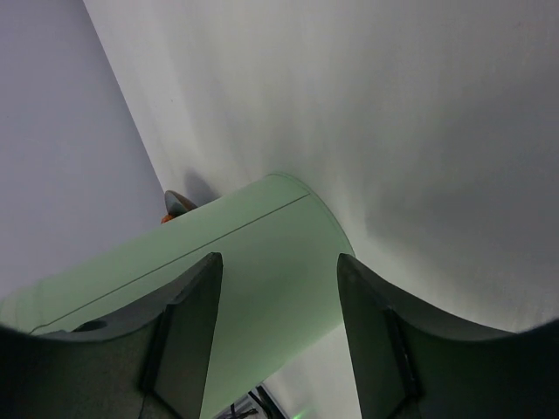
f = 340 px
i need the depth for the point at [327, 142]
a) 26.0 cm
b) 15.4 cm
b)
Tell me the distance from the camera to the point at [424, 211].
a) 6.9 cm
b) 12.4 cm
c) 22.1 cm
b)
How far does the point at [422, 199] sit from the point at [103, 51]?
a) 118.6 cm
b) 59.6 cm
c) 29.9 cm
b)
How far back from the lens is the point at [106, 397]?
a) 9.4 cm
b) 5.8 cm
b)
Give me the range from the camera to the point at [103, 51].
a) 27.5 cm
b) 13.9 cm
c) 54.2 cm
c)
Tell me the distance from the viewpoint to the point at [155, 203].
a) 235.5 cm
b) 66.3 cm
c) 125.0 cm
b)
